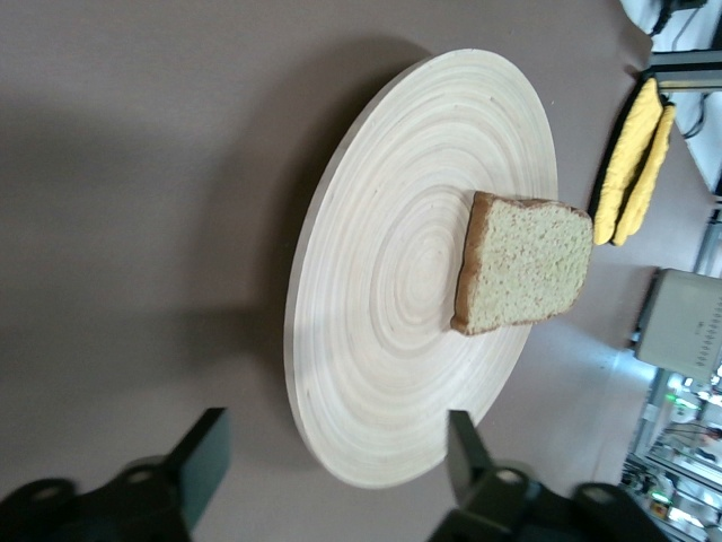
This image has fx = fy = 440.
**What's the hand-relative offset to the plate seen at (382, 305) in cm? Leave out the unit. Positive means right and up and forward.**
[+2.3, +2.9, +14.8]

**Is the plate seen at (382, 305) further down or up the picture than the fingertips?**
up

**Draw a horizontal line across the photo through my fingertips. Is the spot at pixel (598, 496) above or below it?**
below

